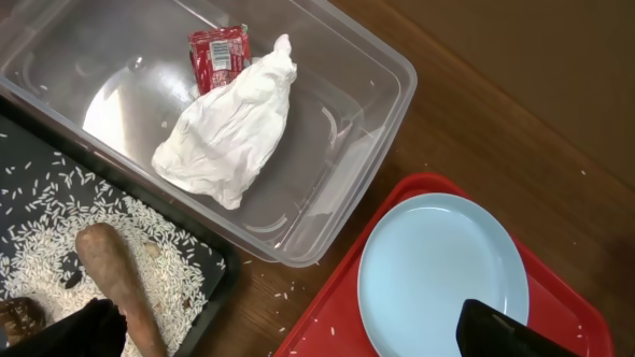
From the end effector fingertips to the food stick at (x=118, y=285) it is 22 centimetres.
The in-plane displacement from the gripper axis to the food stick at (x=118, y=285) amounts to 13 centimetres to the left and 11 centimetres down.
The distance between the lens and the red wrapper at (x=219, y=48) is 32 centimetres.
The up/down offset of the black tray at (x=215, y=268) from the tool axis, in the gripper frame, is 12 centimetres down.
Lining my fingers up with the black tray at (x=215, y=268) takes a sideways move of 7 centimetres to the left.
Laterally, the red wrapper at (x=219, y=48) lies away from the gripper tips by 7 centimetres to the left.
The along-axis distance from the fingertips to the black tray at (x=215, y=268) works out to 18 centimetres.
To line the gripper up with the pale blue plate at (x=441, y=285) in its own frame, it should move 15 centimetres to the right and 16 centimetres down.
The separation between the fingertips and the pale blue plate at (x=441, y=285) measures 30 centimetres.
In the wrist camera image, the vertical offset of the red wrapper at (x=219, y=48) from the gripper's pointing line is 5 centimetres up.
